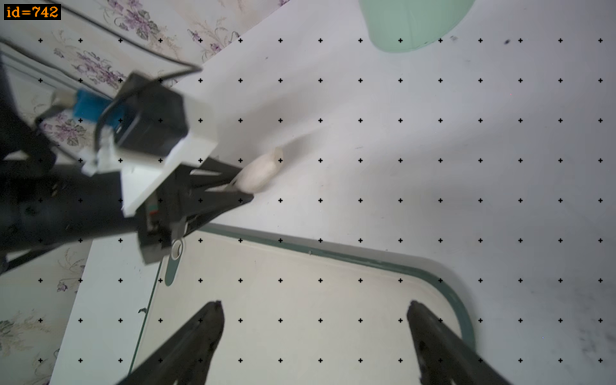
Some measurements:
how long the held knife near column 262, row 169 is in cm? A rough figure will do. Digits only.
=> 6
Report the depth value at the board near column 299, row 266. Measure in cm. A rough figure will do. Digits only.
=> 22
